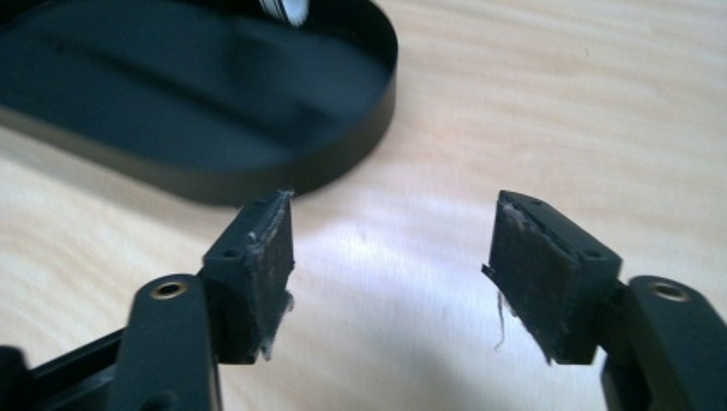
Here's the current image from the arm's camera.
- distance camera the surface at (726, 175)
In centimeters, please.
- About 17.3 centimeters
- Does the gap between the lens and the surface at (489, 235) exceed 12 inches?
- No
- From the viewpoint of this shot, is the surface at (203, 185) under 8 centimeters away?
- No
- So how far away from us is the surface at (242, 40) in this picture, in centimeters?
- About 24.1 centimeters
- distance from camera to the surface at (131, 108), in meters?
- About 0.211 meters
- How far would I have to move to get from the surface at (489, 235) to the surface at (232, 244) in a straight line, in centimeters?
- About 11.7 centimeters
